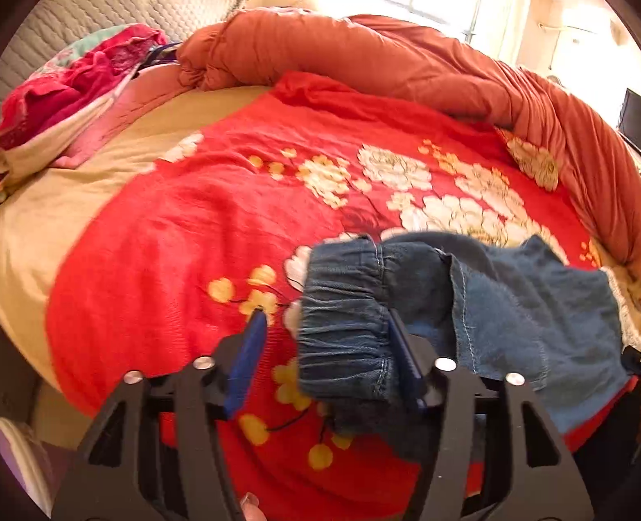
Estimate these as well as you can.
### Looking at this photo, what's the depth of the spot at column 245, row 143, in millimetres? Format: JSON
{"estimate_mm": 290}

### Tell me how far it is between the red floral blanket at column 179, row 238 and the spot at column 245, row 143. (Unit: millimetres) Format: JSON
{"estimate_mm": 181}

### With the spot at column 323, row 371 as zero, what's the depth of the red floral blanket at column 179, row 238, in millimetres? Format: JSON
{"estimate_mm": 66}

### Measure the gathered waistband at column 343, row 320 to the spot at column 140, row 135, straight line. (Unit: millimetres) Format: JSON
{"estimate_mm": 501}

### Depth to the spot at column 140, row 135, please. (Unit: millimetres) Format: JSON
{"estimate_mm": 346}

